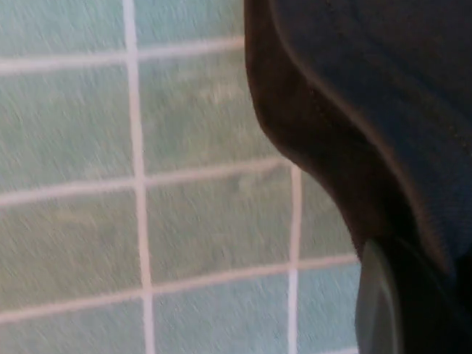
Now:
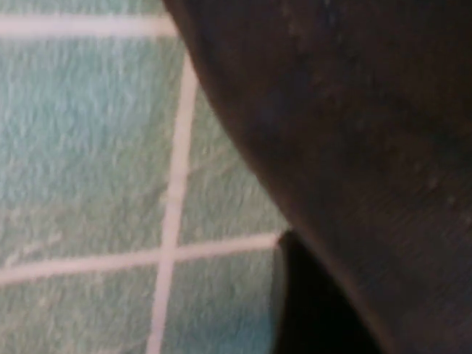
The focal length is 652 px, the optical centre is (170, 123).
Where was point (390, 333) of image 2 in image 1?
moved
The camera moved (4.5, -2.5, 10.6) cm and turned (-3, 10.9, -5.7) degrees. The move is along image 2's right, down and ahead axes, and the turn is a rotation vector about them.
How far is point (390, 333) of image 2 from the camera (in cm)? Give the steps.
Same point in image 1: it moved, so can't triangulate
Depth ≈ 7.2 cm
